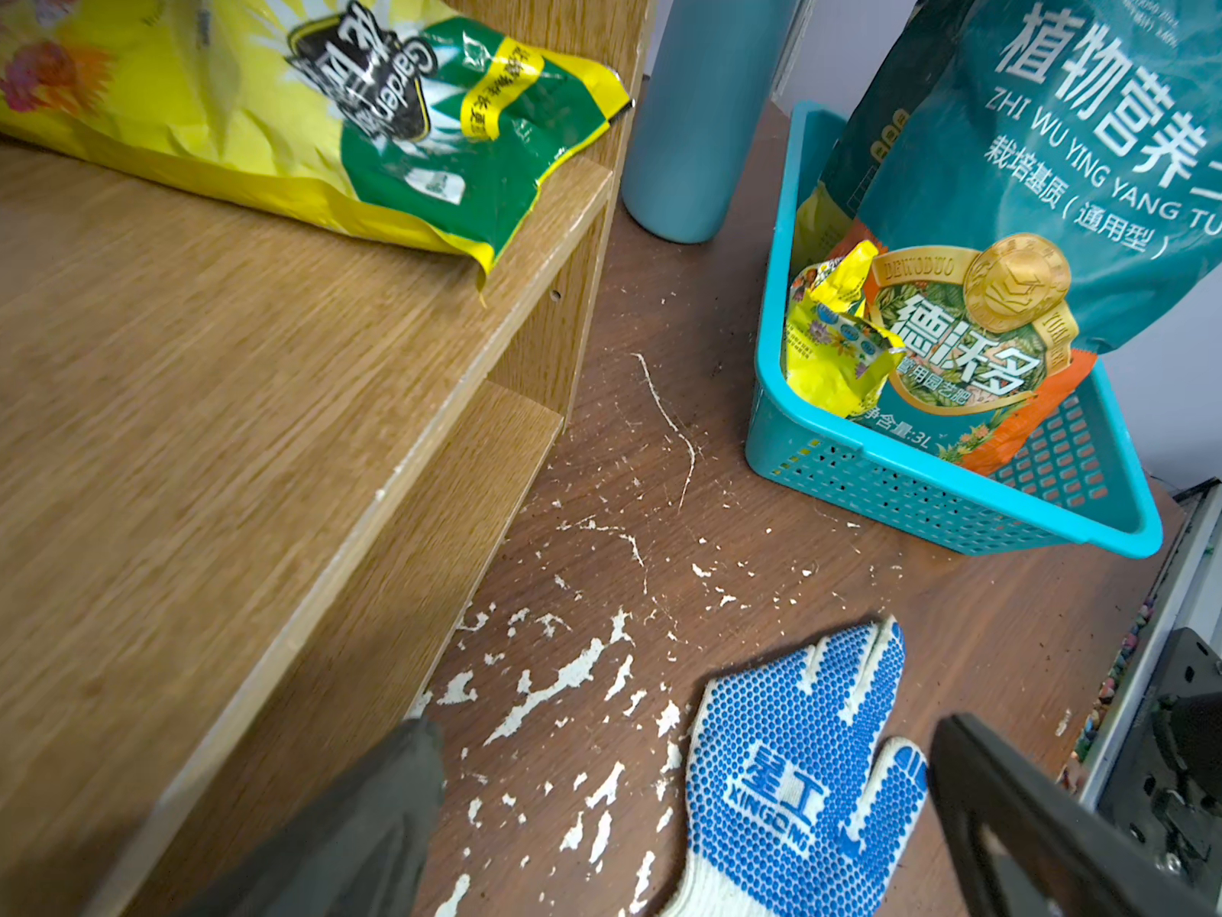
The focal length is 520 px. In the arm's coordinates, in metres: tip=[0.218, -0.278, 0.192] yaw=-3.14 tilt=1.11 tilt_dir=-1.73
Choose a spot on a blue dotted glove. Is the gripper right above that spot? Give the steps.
Blue dotted glove: at (795, 779)
Where the gripper would land: (554, 802)
Error right in the picture ≈ 0.120 m
Error up in the picture ≈ 0.010 m
Picture right, in the arm's axes = (cos(yaw), sin(yaw)) = (cos(-3.14), sin(-3.14)) = (-1.000, -0.002)
Picture up, in the arm's axes = (-sin(yaw), cos(yaw)) = (0.002, -1.000)
Move = error right * picture right + error up * picture up = 0.120 * (-1.000, -0.002) + 0.010 * (0.002, -1.000) = (-0.120, -0.010) m
Goal = tip + move = (0.218, -0.278) + (-0.120, -0.010) = (0.098, -0.288) m
Distance to move = sqrt((-0.120)^2 + (-0.010)^2) = 0.120 m
Lined up (within 0.02 m)? 0.120 >= 0.02, so no
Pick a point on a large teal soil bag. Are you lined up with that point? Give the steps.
Large teal soil bag: at (1129, 159)
Where the gripper would land: (554, 802)
Error right in the picture ≈ 0.225 m
Error up in the picture ≈ 0.247 m
Picture right, in the arm's axes = (cos(yaw), sin(yaw)) = (cos(-3.14), sin(-3.14)) = (-1.000, -0.002)
Picture up, in the arm's axes = (-sin(yaw), cos(yaw)) = (0.002, -1.000)
Move = error right * picture right + error up * picture up = 0.225 * (-1.000, -0.002) + 0.247 * (0.002, -1.000) = (-0.225, -0.247) m
Goal = tip + move = (0.218, -0.278) + (-0.225, -0.247) = (-0.007, -0.525) m
Distance to move = sqrt((-0.225)^2 + (-0.247)^2) = 0.334 m
Lined up (within 0.02 m)? 0.334 >= 0.02, so no
